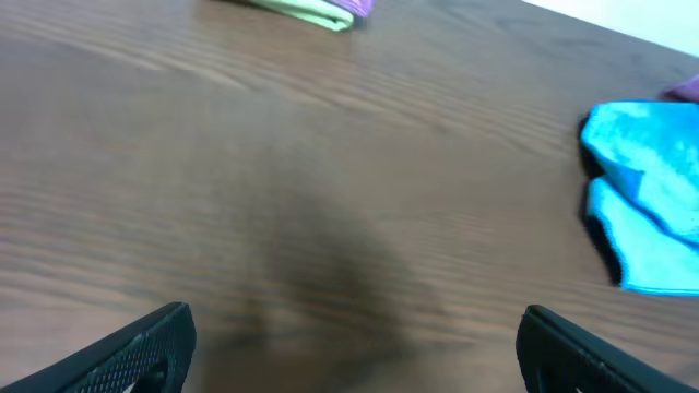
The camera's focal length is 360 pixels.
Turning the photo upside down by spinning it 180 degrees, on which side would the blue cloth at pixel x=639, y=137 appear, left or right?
left
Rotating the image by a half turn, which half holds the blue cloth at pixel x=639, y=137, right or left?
left
